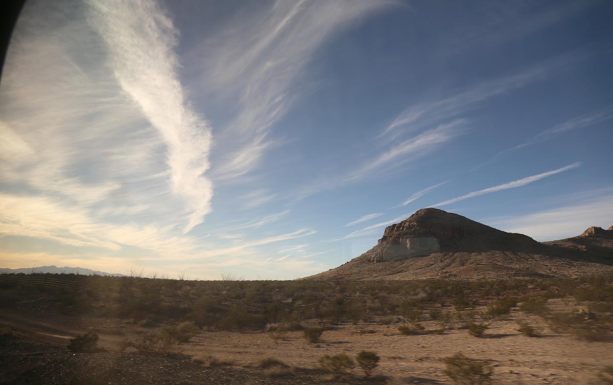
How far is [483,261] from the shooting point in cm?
7350

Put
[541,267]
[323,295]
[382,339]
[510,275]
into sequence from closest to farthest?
[382,339] → [323,295] → [510,275] → [541,267]

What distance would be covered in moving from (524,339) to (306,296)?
20.5 m

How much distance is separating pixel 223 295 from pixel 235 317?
968cm

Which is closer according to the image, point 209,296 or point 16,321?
point 16,321

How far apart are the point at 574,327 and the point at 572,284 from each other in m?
26.4

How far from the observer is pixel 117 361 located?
8.62 m

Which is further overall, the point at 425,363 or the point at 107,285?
the point at 107,285

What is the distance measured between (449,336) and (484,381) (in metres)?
7.68

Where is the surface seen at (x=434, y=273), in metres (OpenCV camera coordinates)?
(29.87, 18.77, 69.31)

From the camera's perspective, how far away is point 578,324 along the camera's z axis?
12.1m

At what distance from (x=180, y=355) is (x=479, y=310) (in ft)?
67.4

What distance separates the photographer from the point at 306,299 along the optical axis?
1146 inches

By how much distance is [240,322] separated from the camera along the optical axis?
20953 millimetres

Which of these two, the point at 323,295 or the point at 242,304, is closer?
the point at 242,304

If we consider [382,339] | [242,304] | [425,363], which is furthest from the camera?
[242,304]

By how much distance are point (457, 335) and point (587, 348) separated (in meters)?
5.75

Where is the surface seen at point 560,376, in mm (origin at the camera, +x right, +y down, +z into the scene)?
(6847, 4941, 8031)

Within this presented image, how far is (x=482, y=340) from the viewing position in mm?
13531

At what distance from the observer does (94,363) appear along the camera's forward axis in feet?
26.9

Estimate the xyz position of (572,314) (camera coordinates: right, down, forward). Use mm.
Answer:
(11972, 5497, 13422)

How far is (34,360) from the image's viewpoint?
774 centimetres

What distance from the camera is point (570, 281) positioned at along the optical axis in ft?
112
